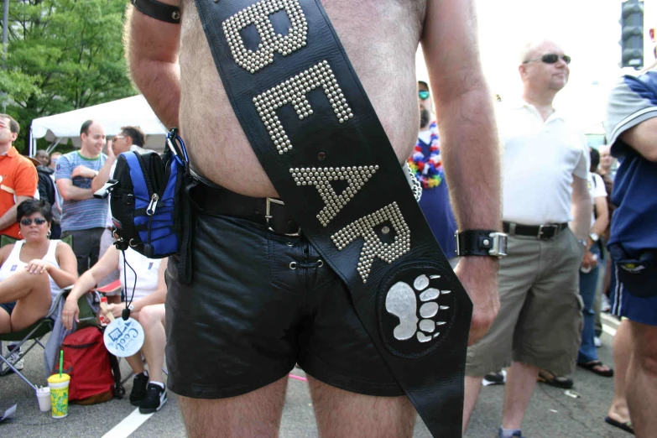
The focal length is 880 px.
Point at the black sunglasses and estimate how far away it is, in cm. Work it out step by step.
Location: (551, 59)
Edges: (523, 62), (570, 57)
Size in the image = √((570 − 523)² + (62 − 57)²) = 47 px
Real size ≈ 14.4 cm
Distance from the camera = focal length × real size / size in the image = 880 × 14.4 / 47 = 269.6 cm
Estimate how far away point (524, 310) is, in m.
2.729
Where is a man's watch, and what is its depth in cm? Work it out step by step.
Location: (481, 243)
Edges: (456, 242), (506, 244)
Size in the image = √((506 − 456)² + (244 − 242)²) = 50 px
Real size ≈ 8.5 cm
Distance from the camera = focal length × real size / size in the image = 880 × 8.5 / 50 = 149.6 cm
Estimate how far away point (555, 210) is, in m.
2.638
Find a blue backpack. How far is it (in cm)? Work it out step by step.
Location: (150, 198)
Edges: (143, 253), (172, 129)
Size in the image = √((172 − 143)² + (253 − 129)²) = 127 px
Real size ≈ 21.6 cm
Distance from the camera = focal length × real size / size in the image = 880 × 21.6 / 127 = 149.7 cm
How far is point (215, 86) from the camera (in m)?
1.451
